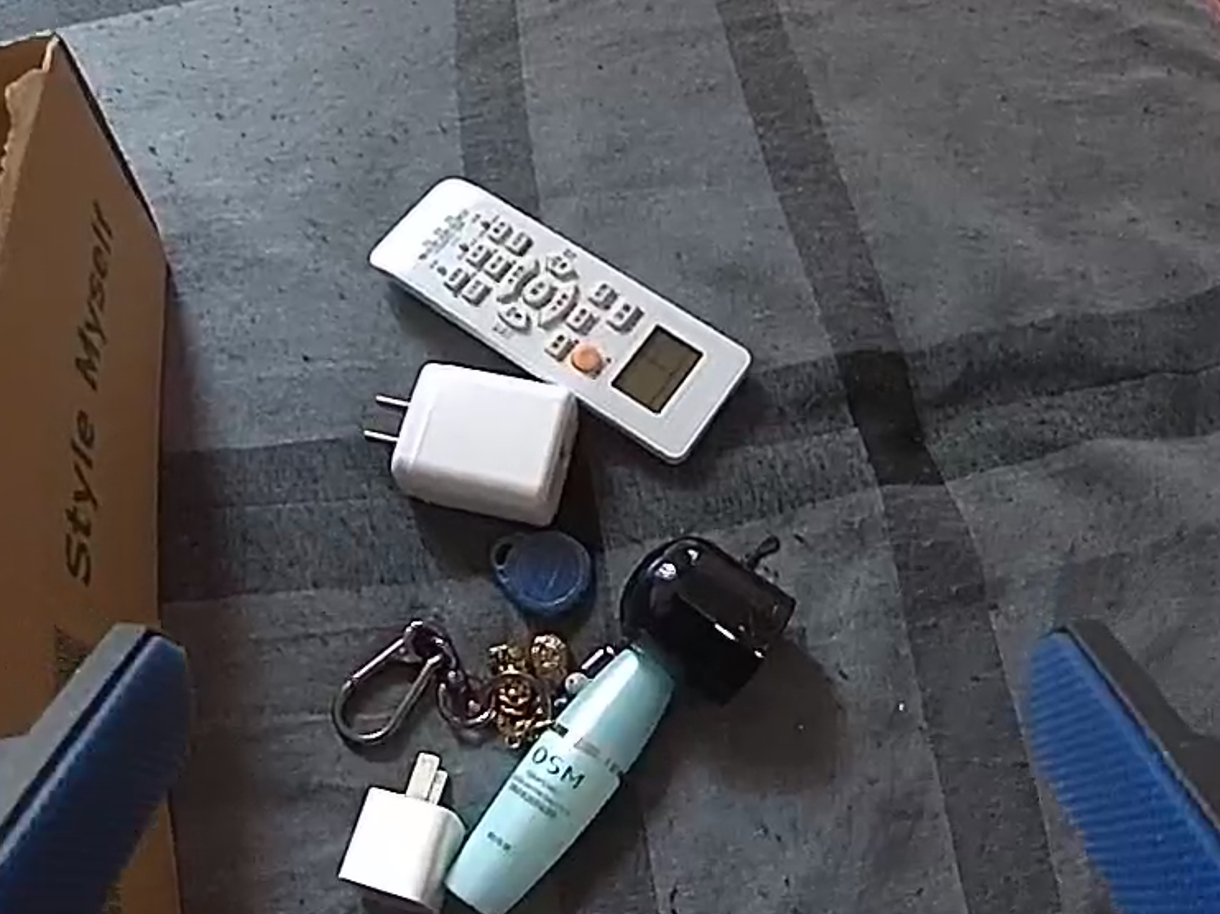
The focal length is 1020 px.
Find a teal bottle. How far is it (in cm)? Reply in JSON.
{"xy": [563, 780], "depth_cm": 25.7}
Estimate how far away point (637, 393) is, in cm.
32.7
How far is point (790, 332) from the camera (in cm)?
34.7
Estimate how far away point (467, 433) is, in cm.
31.0
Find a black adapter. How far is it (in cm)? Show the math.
Pixel: (706, 597)
Endpoints: (639, 561), (765, 658)
Apparent size = √((765 - 639)² + (658 - 561)²) = 159 px
Physical size ≈ 4.4 cm
Depth = focal length · physical size / apparent size = 1020 · 4.4 / 159 = 28.2 cm
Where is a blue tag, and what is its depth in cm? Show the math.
Pixel: (536, 571)
Endpoints: (492, 580), (597, 580)
Apparent size = 597 - 492 = 105 px
Physical size ≈ 3.3 cm
Depth = focal length · physical size / apparent size = 1020 · 3.3 / 105 = 32.1 cm
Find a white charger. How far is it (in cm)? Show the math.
Pixel: (479, 441)
Endpoints: (452, 510), (483, 369)
Apparent size = √((483 - 452)² + (510 - 369)²) = 144 px
Physical size ≈ 4.5 cm
Depth = focal length · physical size / apparent size = 1020 · 4.5 / 144 = 31.9 cm
